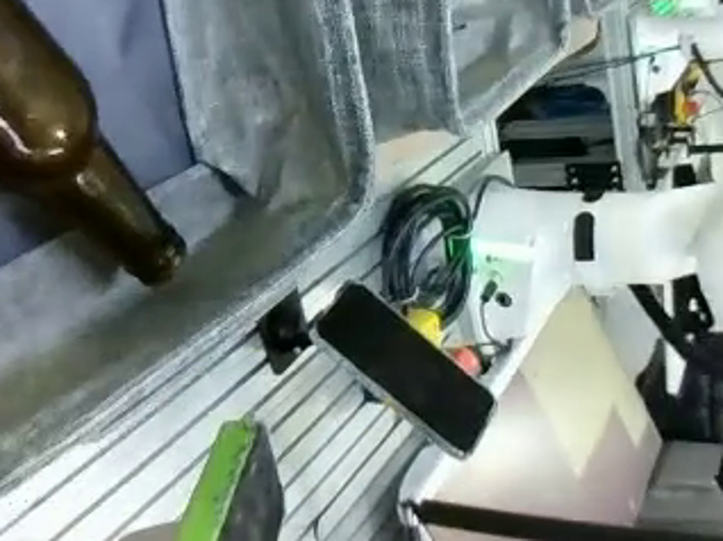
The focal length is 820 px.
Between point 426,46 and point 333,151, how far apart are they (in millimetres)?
77

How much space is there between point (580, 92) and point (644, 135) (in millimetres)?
269

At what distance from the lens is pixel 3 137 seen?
25.6 centimetres

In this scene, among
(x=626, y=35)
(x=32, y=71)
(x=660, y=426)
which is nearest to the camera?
(x=32, y=71)

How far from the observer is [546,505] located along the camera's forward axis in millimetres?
1002

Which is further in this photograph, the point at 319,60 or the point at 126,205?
the point at 319,60

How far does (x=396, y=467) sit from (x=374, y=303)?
0.28 metres

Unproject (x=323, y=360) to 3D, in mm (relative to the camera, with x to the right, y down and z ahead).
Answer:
(-35, 84, 763)

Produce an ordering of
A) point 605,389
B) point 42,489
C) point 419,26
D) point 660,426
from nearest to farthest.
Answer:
point 419,26 < point 42,489 < point 605,389 < point 660,426

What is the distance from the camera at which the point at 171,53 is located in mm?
375

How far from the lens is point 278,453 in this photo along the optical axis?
0.71 metres

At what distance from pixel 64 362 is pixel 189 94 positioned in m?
0.15

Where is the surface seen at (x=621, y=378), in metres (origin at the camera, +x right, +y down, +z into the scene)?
(0.416, 0.177, 1.272)

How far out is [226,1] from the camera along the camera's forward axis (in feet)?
1.24

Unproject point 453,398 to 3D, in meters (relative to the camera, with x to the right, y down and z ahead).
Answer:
(0.074, 0.104, 0.656)

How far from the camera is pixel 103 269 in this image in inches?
13.29

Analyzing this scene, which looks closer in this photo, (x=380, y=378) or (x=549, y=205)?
(x=380, y=378)

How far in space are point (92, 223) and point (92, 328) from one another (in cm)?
4.4

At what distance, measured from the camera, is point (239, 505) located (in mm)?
123

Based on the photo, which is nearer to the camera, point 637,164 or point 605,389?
point 605,389

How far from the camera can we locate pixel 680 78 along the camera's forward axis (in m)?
2.02

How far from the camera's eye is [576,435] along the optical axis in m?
1.11

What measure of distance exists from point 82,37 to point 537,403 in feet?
2.79
